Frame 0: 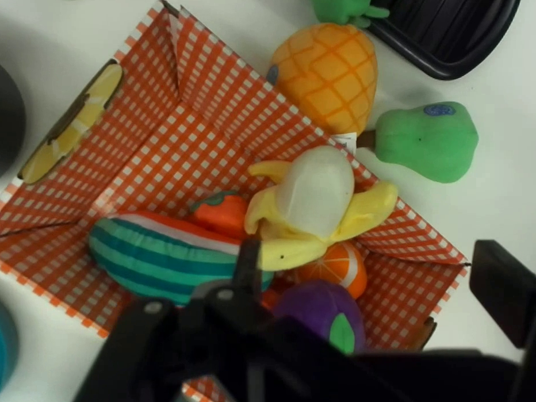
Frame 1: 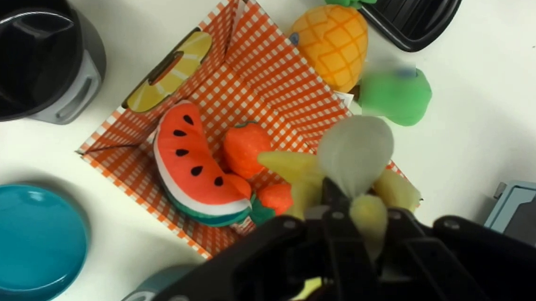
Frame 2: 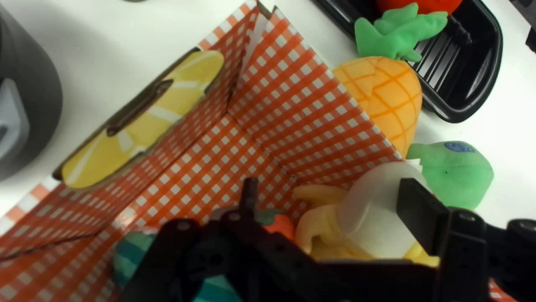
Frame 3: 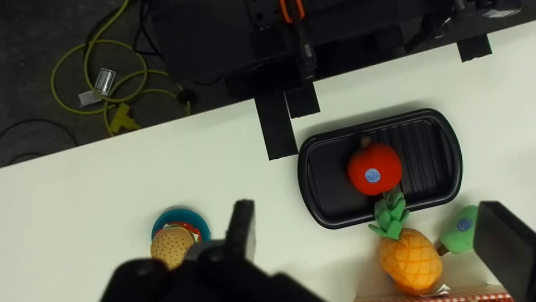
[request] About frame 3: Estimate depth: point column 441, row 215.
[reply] 0.658 m
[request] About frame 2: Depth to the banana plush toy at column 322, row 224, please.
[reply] 0.190 m
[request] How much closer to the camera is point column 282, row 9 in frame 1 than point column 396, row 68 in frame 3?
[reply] 0.265 m
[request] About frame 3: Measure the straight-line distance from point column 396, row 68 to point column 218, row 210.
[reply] 0.371 m
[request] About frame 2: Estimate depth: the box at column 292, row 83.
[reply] 0.185 m
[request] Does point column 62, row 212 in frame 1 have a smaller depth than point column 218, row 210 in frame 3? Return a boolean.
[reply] true
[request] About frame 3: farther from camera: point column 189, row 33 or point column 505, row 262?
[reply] point column 189, row 33
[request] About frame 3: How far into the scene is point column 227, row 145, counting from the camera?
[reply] 0.674 m
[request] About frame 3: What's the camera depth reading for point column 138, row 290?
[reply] 0.100 m
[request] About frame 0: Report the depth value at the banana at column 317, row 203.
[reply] 0.252 m
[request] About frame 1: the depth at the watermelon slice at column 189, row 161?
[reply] 0.294 m
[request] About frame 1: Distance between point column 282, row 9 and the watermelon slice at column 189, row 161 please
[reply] 0.209 m
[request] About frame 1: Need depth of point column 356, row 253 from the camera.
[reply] 0.097 m
